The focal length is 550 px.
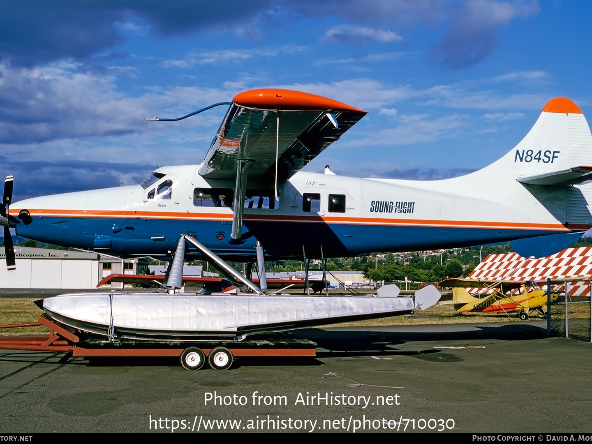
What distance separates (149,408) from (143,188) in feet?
20.5

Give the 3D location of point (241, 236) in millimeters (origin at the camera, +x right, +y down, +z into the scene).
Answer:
(-1151, 310, 11763)

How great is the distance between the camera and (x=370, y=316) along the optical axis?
10096mm

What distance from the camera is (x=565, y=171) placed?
12336 millimetres

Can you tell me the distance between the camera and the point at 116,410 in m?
6.20

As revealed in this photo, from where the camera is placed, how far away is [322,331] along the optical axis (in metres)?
16.3

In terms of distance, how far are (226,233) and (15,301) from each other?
2599 cm

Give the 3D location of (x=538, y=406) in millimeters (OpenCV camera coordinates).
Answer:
(2940, 2238, 6657)

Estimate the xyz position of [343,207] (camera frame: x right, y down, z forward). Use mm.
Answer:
(1039, -314, 12185)

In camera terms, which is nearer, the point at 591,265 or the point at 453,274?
the point at 591,265

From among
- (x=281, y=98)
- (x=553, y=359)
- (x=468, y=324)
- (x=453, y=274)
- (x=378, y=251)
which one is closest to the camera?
(x=281, y=98)

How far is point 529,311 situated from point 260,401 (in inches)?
660

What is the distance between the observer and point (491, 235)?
12.9 metres

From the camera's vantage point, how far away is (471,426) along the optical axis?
18.7 ft

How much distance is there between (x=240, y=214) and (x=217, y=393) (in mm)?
4512

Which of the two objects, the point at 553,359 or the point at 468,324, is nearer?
the point at 553,359

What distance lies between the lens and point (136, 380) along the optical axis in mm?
8158

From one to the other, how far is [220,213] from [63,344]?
396 cm

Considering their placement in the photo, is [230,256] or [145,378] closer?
[145,378]

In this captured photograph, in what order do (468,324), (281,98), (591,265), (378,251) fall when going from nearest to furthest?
1. (281,98)
2. (378,251)
3. (468,324)
4. (591,265)

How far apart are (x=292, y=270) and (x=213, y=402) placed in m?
63.1

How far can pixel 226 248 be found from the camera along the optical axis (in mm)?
11789

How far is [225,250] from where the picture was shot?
11.8 metres
